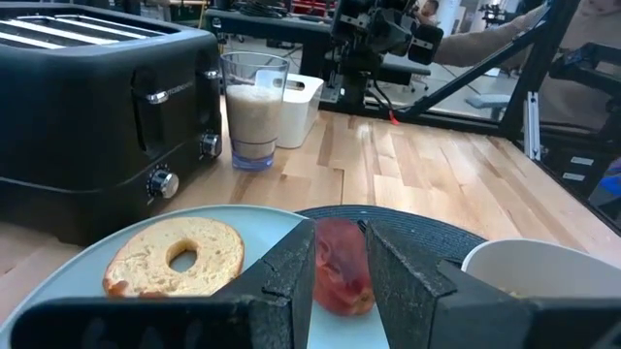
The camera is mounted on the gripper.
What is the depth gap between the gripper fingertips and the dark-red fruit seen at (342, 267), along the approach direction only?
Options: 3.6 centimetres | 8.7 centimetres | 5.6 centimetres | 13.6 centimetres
8.7 centimetres
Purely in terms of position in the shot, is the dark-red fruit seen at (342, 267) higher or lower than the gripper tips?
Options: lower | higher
lower
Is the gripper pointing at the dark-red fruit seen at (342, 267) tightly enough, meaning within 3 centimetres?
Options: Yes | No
No
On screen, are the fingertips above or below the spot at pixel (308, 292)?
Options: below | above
above
